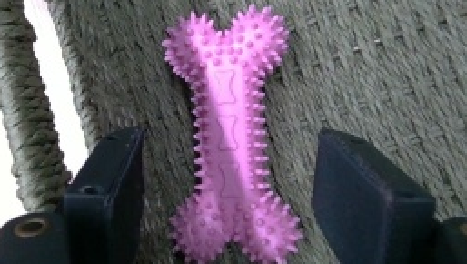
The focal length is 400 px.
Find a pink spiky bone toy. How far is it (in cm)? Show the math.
Location: (224, 60)
Edge pixels: (222, 32), (237, 241)
Span in the image = √((237 − 222)² + (241 − 32)²) = 210 px
Physical span ≈ 9.3 cm
Distance from the camera = focal length × physical span / span in the image = 400 × 9.3 / 210 = 17.7 cm
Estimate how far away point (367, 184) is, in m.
0.08
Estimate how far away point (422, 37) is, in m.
0.19
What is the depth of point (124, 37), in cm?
21.8
